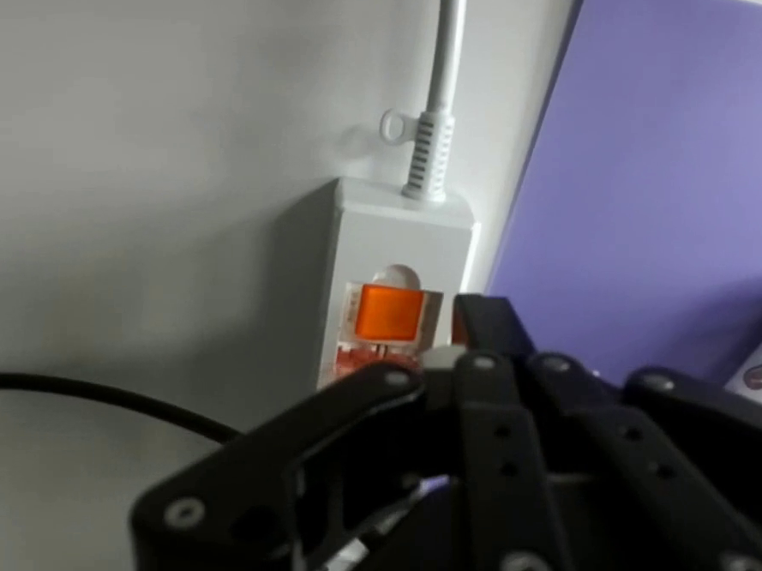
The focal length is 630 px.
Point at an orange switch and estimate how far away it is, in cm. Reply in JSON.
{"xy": [389, 313], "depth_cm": 21.9}
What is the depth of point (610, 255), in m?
0.250
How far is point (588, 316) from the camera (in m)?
0.260
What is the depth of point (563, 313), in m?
0.259
